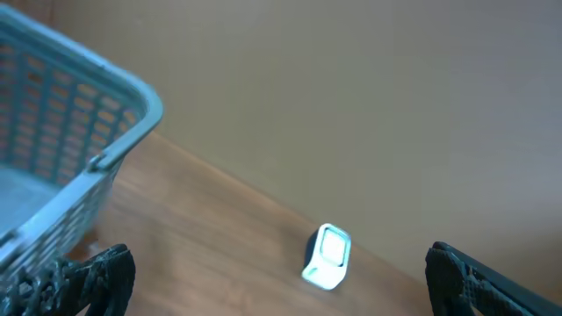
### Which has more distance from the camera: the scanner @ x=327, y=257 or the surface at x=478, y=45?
The scanner @ x=327, y=257 lies farther out.

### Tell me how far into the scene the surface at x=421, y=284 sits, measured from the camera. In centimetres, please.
Somewhere near 88.9 cm.

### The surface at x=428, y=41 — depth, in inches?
21.6 in from the camera.

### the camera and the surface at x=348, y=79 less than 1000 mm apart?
Yes

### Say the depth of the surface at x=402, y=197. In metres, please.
It's 0.738 m away.

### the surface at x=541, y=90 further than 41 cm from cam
Yes

